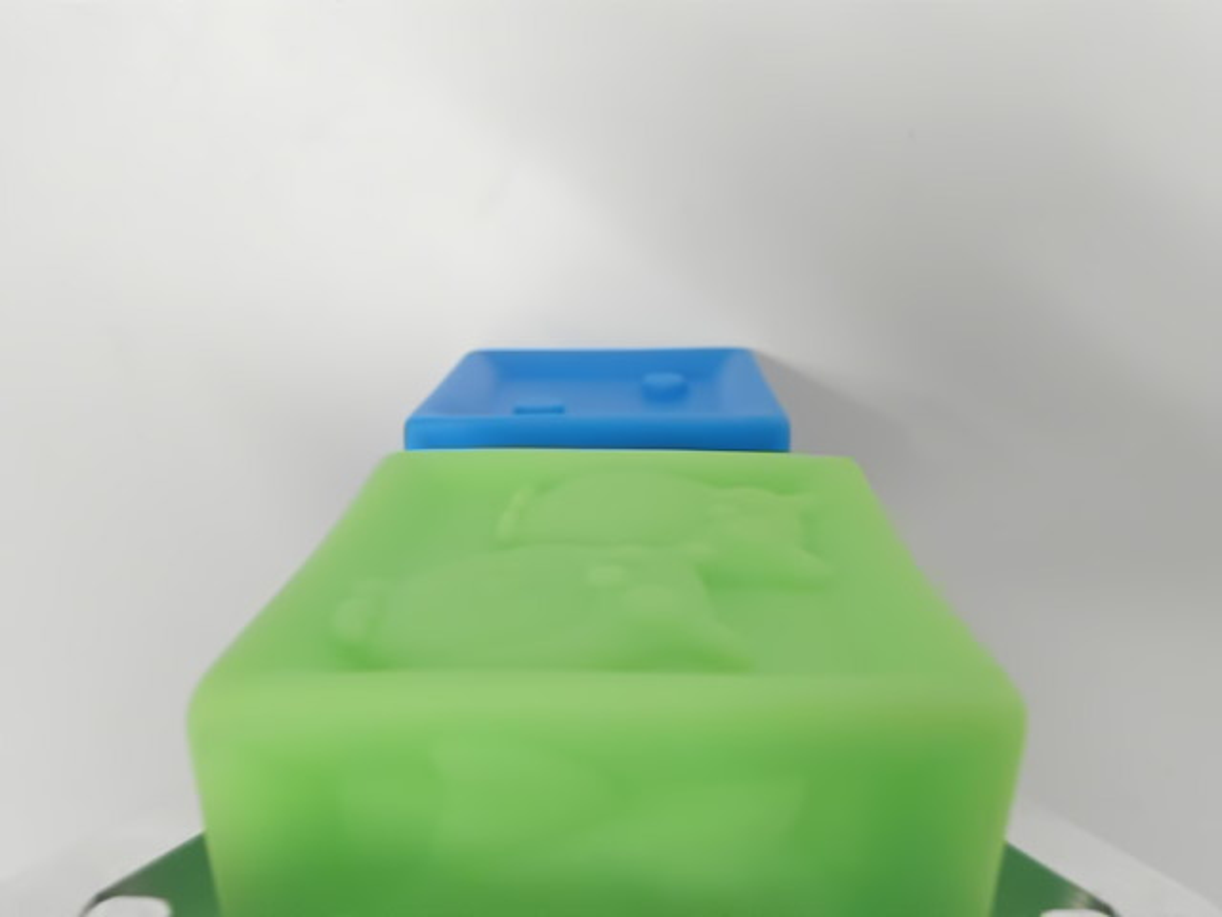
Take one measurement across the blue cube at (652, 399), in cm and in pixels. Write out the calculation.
Actual span ≈ 5.3 cm
Edge pixels: (428, 399), (776, 399)
Apparent span = 776 - 428 = 348 px
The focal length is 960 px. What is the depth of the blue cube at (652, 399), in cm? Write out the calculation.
Depth = focal length × actual span / apparent span = 960 × 5.3 / 348 = 14.6 cm
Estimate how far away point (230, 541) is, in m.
0.192
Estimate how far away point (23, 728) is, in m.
0.204
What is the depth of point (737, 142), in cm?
17.1
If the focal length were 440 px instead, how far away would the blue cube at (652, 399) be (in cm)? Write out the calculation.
Depth = focal length × actual span / apparent span = 440 × 5.3 / 348 = 6.7 cm
